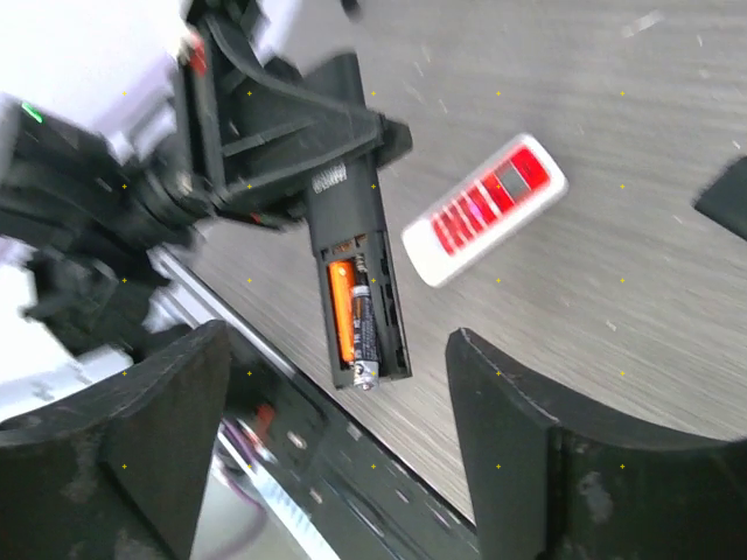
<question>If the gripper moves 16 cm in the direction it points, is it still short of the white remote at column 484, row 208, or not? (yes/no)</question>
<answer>yes</answer>
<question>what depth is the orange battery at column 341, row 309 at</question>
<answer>roughly 21.5 cm</answer>
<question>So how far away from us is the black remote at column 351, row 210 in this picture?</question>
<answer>roughly 21.6 cm</answer>
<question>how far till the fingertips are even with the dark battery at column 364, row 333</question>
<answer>roughly 3.2 cm</answer>
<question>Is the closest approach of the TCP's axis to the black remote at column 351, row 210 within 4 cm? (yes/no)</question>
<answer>yes</answer>
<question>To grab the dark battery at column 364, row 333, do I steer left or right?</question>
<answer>right</answer>
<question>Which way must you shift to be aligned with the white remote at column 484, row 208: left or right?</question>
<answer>right</answer>
